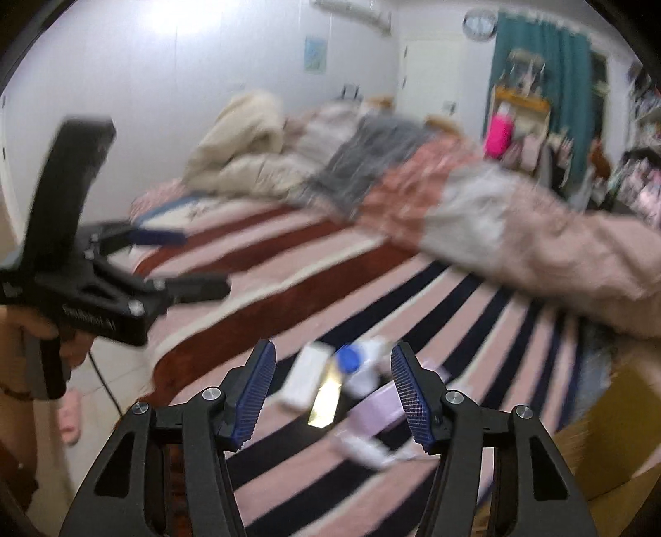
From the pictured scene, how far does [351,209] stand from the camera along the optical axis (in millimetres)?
558

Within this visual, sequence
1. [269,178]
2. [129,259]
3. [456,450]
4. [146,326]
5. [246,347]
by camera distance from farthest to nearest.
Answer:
[269,178] > [129,259] > [246,347] > [146,326] > [456,450]

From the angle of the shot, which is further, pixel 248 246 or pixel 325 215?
pixel 325 215

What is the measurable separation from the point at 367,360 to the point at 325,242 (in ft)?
0.920

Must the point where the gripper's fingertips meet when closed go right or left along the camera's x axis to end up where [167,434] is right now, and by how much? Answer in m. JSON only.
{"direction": "left", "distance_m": 0.053}

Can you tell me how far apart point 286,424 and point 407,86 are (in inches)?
144.08

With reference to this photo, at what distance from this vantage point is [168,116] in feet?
4.579

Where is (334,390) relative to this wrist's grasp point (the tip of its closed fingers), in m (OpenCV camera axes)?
(0.004, 0.082, 0.132)

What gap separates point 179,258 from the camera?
44.1cm

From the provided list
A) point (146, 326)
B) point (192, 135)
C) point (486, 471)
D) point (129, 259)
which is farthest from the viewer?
point (192, 135)

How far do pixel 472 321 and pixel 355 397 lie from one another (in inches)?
8.69

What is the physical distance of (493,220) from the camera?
1.301ft

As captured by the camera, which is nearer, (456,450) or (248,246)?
(456,450)

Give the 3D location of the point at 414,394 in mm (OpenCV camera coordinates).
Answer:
(30, 40, 79)

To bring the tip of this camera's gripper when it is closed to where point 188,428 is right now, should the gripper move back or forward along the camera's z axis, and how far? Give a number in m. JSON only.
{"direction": "back", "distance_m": 0.072}

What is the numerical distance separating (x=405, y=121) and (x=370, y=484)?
793mm

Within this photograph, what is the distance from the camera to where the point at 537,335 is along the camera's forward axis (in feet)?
1.030

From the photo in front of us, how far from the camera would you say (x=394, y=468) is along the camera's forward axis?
19.0 cm

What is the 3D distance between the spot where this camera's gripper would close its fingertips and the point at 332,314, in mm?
221

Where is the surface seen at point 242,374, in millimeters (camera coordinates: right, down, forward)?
(-33, 35, 89)

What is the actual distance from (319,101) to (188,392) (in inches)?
108.10

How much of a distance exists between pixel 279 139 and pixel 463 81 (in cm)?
280.5

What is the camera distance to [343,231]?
53.6cm

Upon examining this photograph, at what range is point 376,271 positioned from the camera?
433 millimetres

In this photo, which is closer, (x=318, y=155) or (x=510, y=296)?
(x=510, y=296)

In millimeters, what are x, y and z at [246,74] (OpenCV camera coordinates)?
(-729, -1806, 1575)

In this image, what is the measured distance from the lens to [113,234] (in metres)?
0.151
